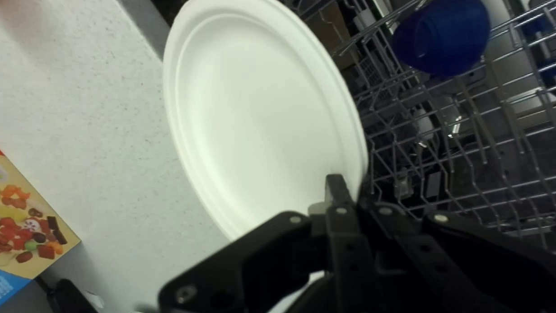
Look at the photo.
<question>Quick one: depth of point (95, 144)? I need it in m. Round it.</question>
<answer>Approximately 0.34m.</answer>
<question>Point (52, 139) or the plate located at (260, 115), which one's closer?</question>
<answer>The plate located at (260, 115).</answer>
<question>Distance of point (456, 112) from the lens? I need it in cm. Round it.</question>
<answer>Approximately 42cm.</answer>
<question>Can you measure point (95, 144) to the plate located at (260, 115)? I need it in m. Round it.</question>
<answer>Approximately 0.23m.</answer>
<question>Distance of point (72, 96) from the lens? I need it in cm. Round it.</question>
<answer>Approximately 31cm.</answer>
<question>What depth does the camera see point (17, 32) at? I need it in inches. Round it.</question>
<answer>Approximately 12in.</answer>
